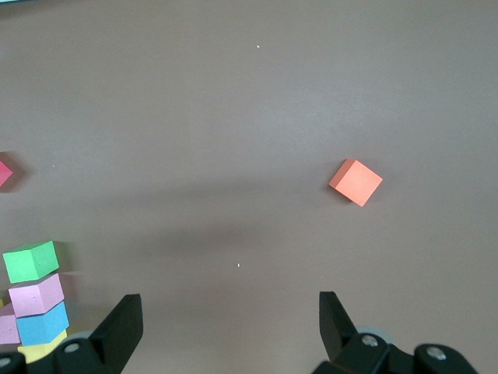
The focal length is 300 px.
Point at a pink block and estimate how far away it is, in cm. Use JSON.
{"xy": [33, 298], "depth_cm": 59.1}
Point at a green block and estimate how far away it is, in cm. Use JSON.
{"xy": [32, 261], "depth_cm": 58.0}
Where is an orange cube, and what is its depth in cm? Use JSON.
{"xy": [355, 181], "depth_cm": 53.1}
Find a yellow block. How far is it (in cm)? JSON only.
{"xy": [33, 352], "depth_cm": 60.8}
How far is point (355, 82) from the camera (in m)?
0.563
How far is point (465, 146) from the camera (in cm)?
56.6
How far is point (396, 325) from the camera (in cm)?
62.0
